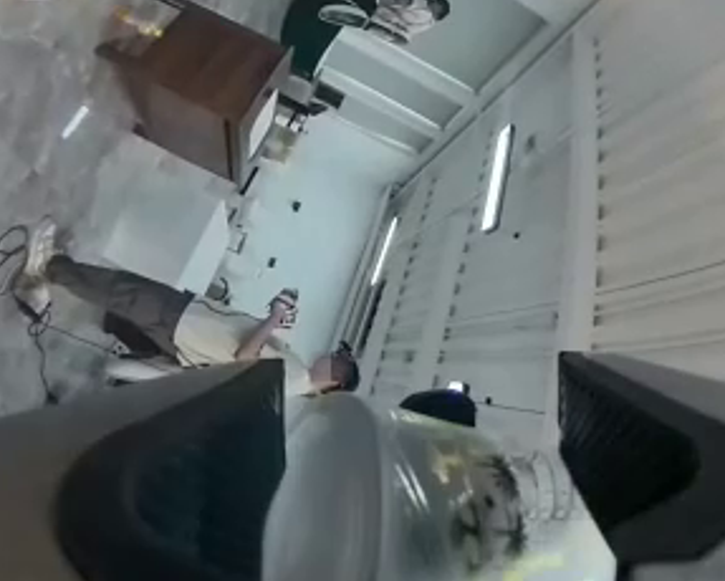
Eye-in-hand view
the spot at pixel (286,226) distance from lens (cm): 595
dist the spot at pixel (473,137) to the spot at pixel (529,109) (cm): 137
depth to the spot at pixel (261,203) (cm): 582
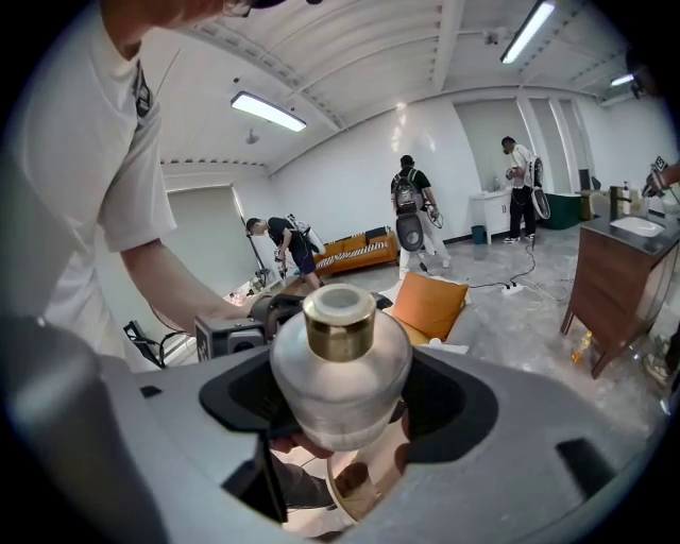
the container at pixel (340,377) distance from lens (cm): 6
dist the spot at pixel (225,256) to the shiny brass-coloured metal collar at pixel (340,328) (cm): 336
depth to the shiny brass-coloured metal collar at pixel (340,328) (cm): 6
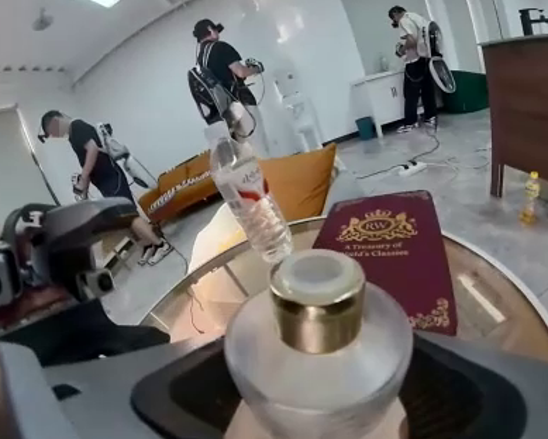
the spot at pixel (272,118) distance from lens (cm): 301
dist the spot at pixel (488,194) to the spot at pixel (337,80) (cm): 269
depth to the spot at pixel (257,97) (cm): 288
